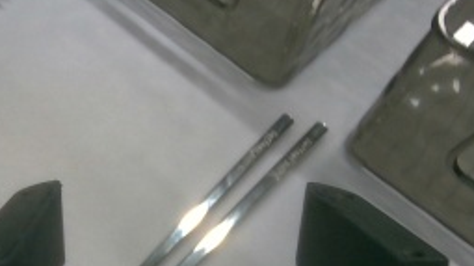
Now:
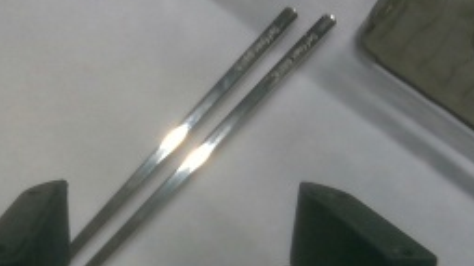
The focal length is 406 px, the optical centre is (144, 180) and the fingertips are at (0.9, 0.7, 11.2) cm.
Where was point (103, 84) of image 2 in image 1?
[119, 174]
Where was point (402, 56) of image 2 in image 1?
[387, 163]
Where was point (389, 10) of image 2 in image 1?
[375, 122]
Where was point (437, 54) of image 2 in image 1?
[417, 165]
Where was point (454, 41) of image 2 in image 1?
[431, 155]
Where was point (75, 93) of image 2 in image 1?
[92, 181]
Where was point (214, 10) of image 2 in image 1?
[220, 112]
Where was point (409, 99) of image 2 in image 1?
[395, 200]
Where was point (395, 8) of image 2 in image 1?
[380, 120]
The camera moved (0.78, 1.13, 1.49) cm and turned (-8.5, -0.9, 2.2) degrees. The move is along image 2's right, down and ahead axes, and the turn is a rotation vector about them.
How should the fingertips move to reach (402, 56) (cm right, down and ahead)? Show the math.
Same point in image 1: (387, 163)
Lens distortion: small
With the camera's turn undone = (387, 163) rotated by (8.5, 0.9, -2.2) degrees = (399, 92)
Disparity in y = 92 − 56 = 36 px
Pixels from centre = 92 − 180 = -88 px
Depth = (focal length × move down − pixels from centre × move ahead) / disparity = (406 × 1.13 − (-88) × 1.49) / 36 = (458.78 − (-131.12)) / 36 = 589.9 / 36 = 16.4 cm
Right of the camera = (x − centre x) × depth / focal length = (402 − 144) × 16.4 / 406 = 10.4 cm
Down from the camera = (y − centre y) × depth / focal length = (56 − 180) × 16.4 / 406 = -5.0 cm
Offset = (right, down, depth) − fingertips = (10.4, -5.0, 16.4) − (0.9, 0.7, 11.2) = (9.5, -5.7, 5.2) cm
Would closing now pinch that exact spot? no
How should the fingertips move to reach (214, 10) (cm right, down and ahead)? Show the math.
Same point in image 1: (220, 112)
Lens distortion: small
With the camera's turn undone = (220, 112) rotated by (8.5, 0.9, -2.2) degrees = (226, 45)
Disparity in y = 45 − 10 = 35 px
Pixels from centre = 45 − 180 = -135 px
Depth = (focal length × move down − pixels from centre × move ahead) / disparity = (406 × 1.13 − (-135) × 1.49) / 35 = (458.78 − (-201.15)) / 35 = 659.93 / 35 = 18.9 cm
Right of the camera = (x − centre x) × depth / focal length = (214 − 144) × 18.9 / 406 = 3.3 cm
Down from the camera = (y − centre y) × depth / focal length = (10 − 180) × 18.9 / 406 = -7.9 cm
Offset = (right, down, depth) − fingertips = (3.3, -7.9, 18.9) − (0.9, 0.7, 11.2) = (2.4, -8.6, 7.7) cm
Would closing now pinch that exact spot? no
